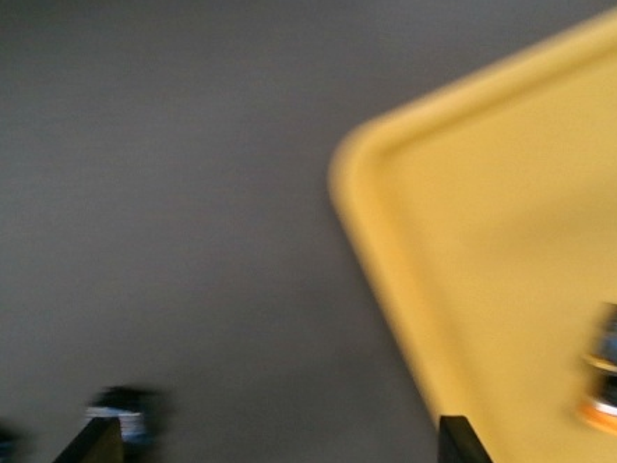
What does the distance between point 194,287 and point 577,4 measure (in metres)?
0.300

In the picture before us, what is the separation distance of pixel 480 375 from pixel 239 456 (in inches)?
7.44

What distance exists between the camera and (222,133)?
13.88 inches

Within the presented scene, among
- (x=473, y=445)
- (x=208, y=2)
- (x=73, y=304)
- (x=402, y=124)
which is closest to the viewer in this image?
(x=473, y=445)

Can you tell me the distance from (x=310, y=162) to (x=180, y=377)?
0.604 ft

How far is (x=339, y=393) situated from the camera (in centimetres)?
38.7

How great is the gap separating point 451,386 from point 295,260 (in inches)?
5.19

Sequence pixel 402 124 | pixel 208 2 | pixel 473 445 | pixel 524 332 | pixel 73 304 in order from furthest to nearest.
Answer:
1. pixel 73 304
2. pixel 524 332
3. pixel 208 2
4. pixel 402 124
5. pixel 473 445

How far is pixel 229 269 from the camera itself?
373 millimetres

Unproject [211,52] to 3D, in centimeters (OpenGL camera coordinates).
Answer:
(-6.1, 11.3, -34.2)

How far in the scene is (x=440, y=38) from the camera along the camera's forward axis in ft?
1.081

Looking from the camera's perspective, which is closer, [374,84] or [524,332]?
[374,84]

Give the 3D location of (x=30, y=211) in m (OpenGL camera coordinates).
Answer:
(-0.195, 0.014, -0.375)

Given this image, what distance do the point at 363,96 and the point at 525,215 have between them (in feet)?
0.420

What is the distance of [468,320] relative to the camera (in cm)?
36.3

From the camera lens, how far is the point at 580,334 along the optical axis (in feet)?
1.183

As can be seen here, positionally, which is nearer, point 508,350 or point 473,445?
point 473,445

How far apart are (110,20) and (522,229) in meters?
0.295

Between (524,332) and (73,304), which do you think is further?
(73,304)

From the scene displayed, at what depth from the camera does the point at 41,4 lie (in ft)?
1.129

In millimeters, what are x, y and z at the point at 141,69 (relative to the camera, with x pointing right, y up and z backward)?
(-107, 104, -348)

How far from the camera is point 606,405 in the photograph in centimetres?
34.6

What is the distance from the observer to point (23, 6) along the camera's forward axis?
0.345 meters
